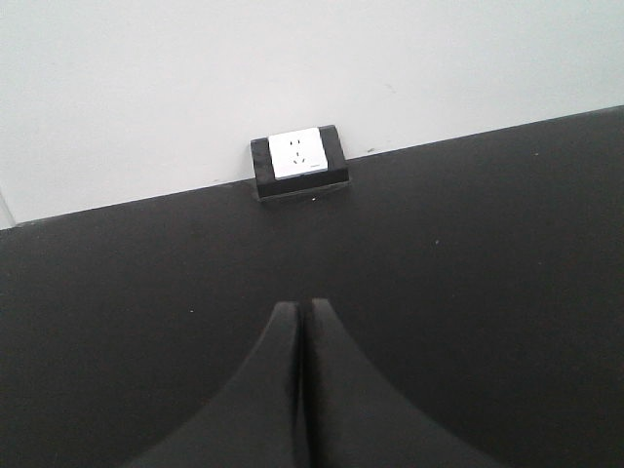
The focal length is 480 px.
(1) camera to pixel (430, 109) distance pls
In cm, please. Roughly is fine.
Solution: 81 centimetres
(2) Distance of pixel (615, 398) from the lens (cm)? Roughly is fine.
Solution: 35 centimetres
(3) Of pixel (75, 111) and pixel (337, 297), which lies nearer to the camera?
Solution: pixel (337, 297)
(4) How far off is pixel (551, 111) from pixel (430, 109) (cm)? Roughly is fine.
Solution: 22 centimetres
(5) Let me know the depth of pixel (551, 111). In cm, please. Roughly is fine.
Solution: 84 centimetres
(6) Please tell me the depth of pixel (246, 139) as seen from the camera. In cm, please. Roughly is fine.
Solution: 80 centimetres
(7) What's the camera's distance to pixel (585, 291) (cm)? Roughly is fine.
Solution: 45 centimetres
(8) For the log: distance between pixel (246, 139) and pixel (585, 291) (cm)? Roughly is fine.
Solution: 53 centimetres
